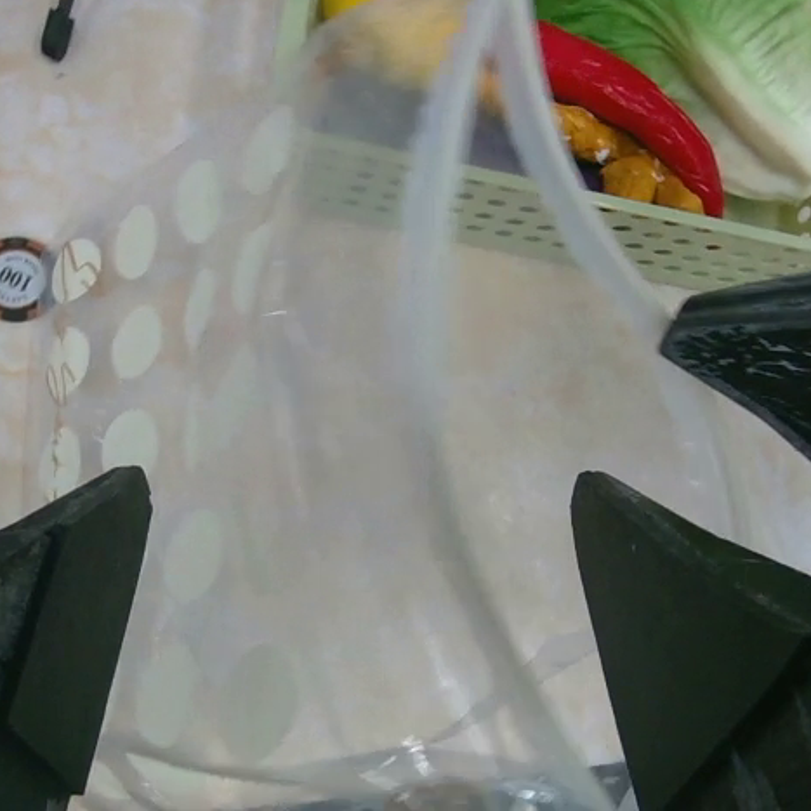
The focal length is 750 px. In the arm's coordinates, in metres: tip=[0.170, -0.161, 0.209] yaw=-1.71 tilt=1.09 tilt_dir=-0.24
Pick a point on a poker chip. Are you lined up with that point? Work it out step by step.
Poker chip: pixel (7, 271)
Spot straight below the gripper: (272, 527)
Error right in the picture ≈ -0.123 m
Error up in the picture ≈ 0.112 m
Picture right, in the arm's axes = (cos(yaw), sin(yaw)) = (cos(-1.71), sin(-1.71)) = (-0.139, -0.990)
Picture up, in the arm's axes = (-sin(yaw), cos(yaw)) = (0.990, -0.139)
Move = error right × picture right + error up × picture up = -0.123 × (-0.139, -0.990) + 0.112 × (0.990, -0.139) = (0.128, 0.106) m
Target = tip + move = (0.170, -0.161) + (0.128, 0.106) = (0.298, -0.055) m
Distance to move = √(0.128² + 0.106²) = 0.166 m
Lined up (within 0.02 m)? 0.166 ≥ 0.02, so no
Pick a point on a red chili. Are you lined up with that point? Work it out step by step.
Red chili: pixel (594, 82)
Spot straight below the gripper: (272, 527)
Error right in the picture ≈ 0.139 m
Error up in the picture ≈ 0.200 m
Picture right, in the arm's axes = (cos(yaw), sin(yaw)) = (cos(-1.71), sin(-1.71)) = (-0.139, -0.990)
Picture up, in the arm's axes = (-sin(yaw), cos(yaw)) = (0.990, -0.139)
Move = error right × picture right + error up × picture up = 0.139 × (-0.139, -0.990) + 0.200 × (0.990, -0.139) = (0.179, -0.165) m
Target = tip + move = (0.170, -0.161) + (0.179, -0.165) = (0.349, -0.326) m
Distance to move = √(0.179² + (-0.165)²) = 0.243 m
Lined up (within 0.02 m)? 0.243 ≥ 0.02, so no
